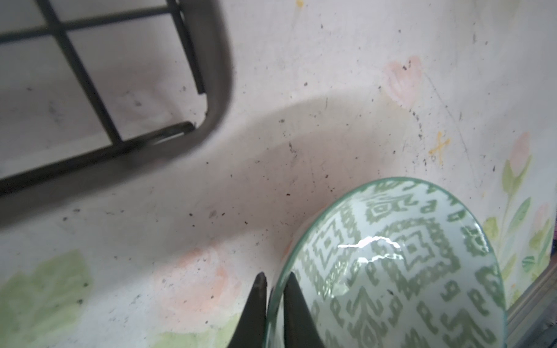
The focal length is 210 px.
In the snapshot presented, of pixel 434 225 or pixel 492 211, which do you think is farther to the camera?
pixel 492 211

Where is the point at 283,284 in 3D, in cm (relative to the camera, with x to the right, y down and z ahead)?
(0.2, 4.0, 8.0)

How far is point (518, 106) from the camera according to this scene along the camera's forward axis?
0.669ft

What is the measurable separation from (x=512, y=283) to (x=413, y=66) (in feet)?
1.111

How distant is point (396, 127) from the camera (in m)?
0.145

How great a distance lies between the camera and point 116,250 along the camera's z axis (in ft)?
0.304

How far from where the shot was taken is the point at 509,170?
0.222 meters

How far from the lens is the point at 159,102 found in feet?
0.285

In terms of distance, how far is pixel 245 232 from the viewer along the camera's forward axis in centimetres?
11.6

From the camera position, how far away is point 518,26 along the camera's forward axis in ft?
0.584

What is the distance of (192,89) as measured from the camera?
9.1 cm

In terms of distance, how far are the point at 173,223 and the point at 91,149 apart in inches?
1.72

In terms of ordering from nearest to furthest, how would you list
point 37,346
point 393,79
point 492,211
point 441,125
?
point 37,346 < point 393,79 < point 441,125 < point 492,211

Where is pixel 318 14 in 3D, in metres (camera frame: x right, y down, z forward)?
(0.021, -0.079, 0.107)

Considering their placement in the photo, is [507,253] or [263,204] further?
[507,253]

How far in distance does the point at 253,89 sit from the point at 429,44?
0.432 feet

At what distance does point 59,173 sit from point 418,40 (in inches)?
8.14

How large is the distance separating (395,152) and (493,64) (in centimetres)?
12.4

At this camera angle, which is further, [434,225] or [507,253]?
[507,253]

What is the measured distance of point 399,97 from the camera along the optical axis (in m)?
0.141

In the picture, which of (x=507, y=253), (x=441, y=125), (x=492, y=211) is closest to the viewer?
(x=441, y=125)

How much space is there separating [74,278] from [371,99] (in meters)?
0.176

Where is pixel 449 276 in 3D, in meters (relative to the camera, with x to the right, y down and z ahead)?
(0.091, 0.051, 0.112)
